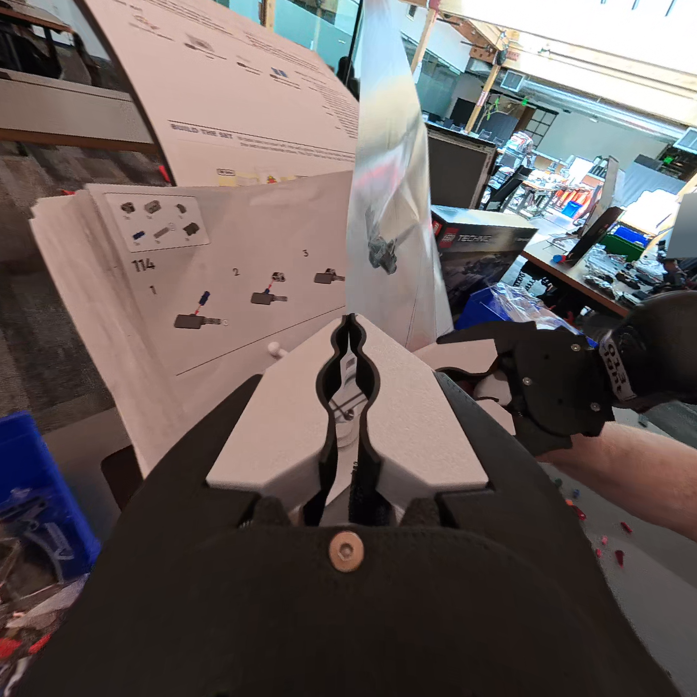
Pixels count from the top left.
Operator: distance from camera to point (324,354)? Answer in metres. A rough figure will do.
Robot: 0.10
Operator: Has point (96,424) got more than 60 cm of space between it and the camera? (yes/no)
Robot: No.
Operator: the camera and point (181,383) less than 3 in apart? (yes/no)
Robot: No.
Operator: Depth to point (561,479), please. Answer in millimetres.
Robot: 520
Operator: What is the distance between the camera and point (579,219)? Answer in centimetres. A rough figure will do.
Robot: 468
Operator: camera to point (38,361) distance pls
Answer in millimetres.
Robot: 1155
